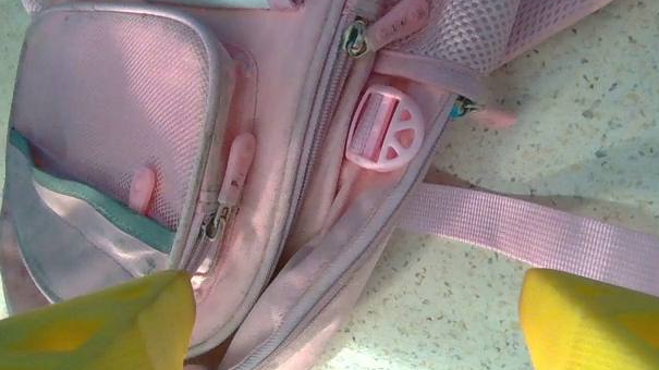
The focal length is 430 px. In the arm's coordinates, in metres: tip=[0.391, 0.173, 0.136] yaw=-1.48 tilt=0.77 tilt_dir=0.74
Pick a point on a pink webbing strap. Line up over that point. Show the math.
Pink webbing strap: at (545, 233)
Going straight down, the gripper lands at: (489, 235)
Error right in the picture ~ 0.024 m
Error up in the picture ~ 0.002 m
Picture right, in the arm's axes = (cos(yaw), sin(yaw)) = (cos(-1.48), sin(-1.48)) = (0.091, -0.996)
Picture up, in the arm's axes = (-sin(yaw), cos(yaw)) = (0.996, 0.091)
Move = error right * picture right + error up * picture up = 0.024 * (0.091, -0.996) + 0.002 * (0.996, 0.091) = (0.004, -0.024) m
Goal = tip + move = (0.391, 0.173) + (0.004, -0.024) = (0.395, 0.149) m
Length of the move = sqrt(0.004**2 + (-0.024)**2) = 0.024 m
Lined up before moving (within 0.02 m)? 0.024 >= 0.02, so no
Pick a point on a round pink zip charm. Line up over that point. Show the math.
Round pink zip charm: at (383, 124)
Going straight down, the gripper lands at: (489, 235)
Error right in the picture ~ -0.024 m
Error up in the picture ~ 0.047 m
Picture right, in the arm's axes = (cos(yaw), sin(yaw)) = (cos(-1.48), sin(-1.48)) = (0.091, -0.996)
Picture up, in the arm's axes = (-sin(yaw), cos(yaw)) = (0.996, 0.091)
Move = error right * picture right + error up * picture up = -0.024 * (0.091, -0.996) + 0.047 * (0.996, 0.091) = (0.045, 0.028) m
Goal = tip + move = (0.391, 0.173) + (0.045, 0.028) = (0.436, 0.201) m
Length of the move = sqrt(0.045**2 + 0.028**2) = 0.053 m
Lined up before moving (within 0.02 m)? 0.053 >= 0.02, so no
